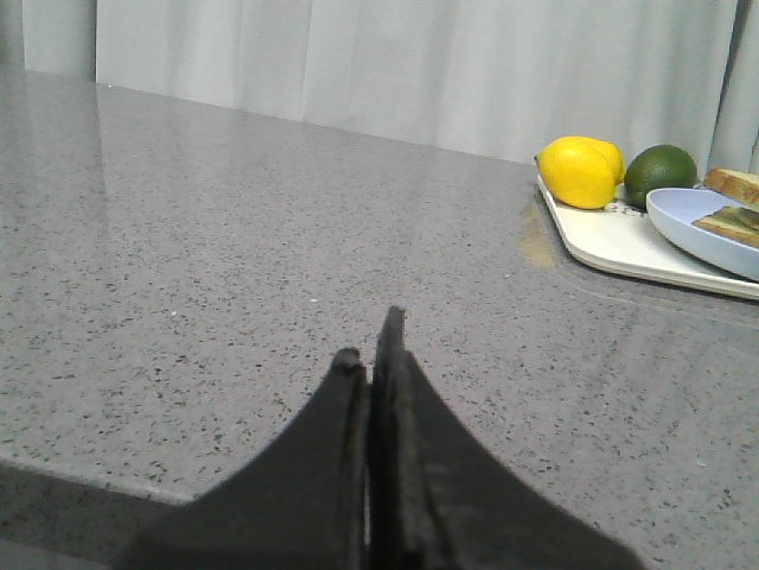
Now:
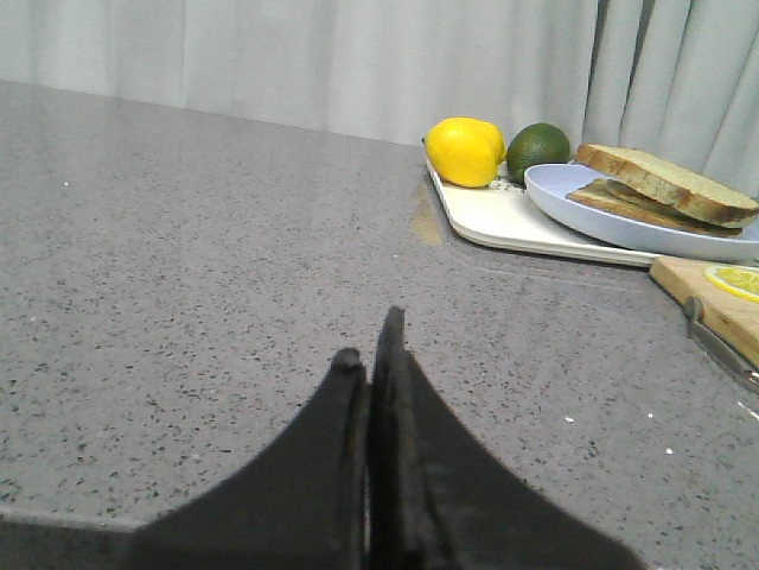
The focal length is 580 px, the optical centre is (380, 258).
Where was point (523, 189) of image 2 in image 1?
[643, 213]
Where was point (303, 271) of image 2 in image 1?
[415, 285]
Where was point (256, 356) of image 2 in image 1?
hidden
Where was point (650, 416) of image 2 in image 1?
out of view
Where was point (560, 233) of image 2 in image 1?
[685, 262]
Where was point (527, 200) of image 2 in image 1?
[647, 224]
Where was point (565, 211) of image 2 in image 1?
[691, 239]
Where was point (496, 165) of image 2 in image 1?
[614, 187]
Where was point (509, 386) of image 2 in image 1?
[633, 422]
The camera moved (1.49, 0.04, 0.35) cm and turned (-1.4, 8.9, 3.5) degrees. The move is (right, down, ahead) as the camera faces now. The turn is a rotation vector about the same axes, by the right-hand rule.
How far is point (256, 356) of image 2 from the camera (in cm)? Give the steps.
Match in image 1: hidden, so can't triangulate
Depth ≈ 27.6 cm
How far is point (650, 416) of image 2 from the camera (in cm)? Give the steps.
Match in image 1: out of view, so can't triangulate
Depth ≈ 28.1 cm
